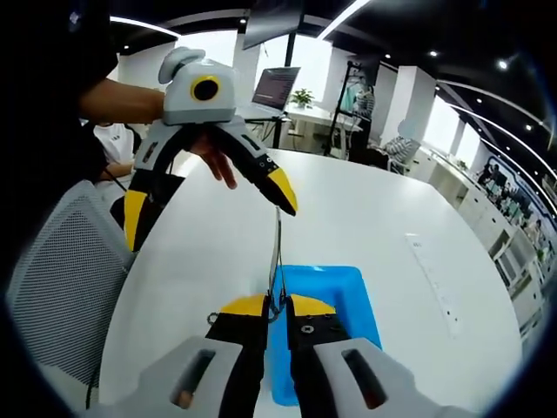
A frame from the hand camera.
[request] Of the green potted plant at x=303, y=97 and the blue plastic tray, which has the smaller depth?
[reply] blue plastic tray
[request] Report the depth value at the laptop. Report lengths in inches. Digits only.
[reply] 29.7
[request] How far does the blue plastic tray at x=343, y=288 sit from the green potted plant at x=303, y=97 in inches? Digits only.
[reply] 122.5
